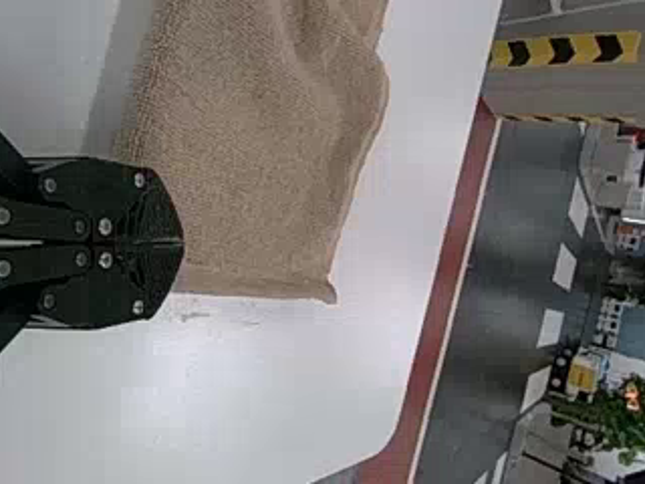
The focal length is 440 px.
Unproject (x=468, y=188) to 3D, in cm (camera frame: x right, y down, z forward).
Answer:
(93.7, -34.2, 278.3)

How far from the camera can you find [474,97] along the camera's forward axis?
49.8cm

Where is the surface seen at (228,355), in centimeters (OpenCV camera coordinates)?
(-5.9, 7.2, 27.7)

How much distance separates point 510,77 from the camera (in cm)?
232.5

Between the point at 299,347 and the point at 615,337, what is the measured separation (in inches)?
626.89

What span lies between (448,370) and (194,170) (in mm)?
3271

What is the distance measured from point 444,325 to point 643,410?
715.5 cm

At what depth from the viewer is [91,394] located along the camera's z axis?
213mm

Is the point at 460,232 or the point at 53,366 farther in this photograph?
the point at 460,232

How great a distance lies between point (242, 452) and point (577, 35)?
228.1 centimetres

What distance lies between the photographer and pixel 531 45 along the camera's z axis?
205.3 cm

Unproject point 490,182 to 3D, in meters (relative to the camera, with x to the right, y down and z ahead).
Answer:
(1.222, -0.432, 3.148)

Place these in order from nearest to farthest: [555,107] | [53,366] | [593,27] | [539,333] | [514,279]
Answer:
[53,366] → [593,27] → [555,107] → [514,279] → [539,333]

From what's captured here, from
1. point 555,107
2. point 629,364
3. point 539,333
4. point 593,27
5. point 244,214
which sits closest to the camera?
point 244,214

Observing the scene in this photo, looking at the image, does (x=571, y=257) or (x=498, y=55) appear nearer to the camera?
(x=498, y=55)

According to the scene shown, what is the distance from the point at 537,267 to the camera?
5.108 metres

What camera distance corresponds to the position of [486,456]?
4.899m

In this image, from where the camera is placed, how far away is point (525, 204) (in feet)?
13.373

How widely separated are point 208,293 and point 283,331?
0.084 metres

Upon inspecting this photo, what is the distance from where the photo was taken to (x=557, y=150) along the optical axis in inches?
186.71

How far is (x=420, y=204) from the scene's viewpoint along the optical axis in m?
0.444

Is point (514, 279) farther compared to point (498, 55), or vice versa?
point (514, 279)

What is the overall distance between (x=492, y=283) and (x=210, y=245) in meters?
3.791
